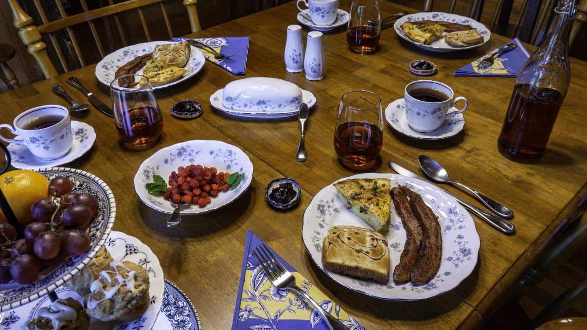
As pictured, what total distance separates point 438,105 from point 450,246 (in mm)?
370

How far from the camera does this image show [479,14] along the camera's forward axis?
193cm

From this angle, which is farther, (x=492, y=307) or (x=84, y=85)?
(x=84, y=85)

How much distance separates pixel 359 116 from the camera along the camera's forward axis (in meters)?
0.95

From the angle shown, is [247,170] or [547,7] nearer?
[247,170]

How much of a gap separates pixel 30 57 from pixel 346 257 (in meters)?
3.15

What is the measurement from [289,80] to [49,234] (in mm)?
955

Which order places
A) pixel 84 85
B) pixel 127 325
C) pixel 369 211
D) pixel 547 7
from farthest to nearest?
1. pixel 547 7
2. pixel 84 85
3. pixel 369 211
4. pixel 127 325

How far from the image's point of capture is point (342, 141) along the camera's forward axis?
0.98m

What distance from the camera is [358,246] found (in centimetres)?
77

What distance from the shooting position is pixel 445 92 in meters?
1.09

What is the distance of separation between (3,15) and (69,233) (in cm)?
304

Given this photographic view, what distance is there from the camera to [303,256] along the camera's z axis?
2.63 ft

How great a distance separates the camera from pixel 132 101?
3.33 feet

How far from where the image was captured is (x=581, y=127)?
111 cm

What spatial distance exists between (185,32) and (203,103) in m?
2.68

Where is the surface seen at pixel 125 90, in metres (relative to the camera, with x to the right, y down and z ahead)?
(-0.39, -0.17, 0.99)

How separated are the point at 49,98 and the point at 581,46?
336cm

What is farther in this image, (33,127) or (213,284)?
(33,127)

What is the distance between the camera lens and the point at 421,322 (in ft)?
2.25

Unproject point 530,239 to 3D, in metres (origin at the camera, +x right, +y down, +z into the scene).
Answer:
(0.45, 0.14, 0.82)

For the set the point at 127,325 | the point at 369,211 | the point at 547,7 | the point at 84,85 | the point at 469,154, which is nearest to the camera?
the point at 127,325

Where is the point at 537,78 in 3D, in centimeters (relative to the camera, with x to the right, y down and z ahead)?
(56, -20, 98)
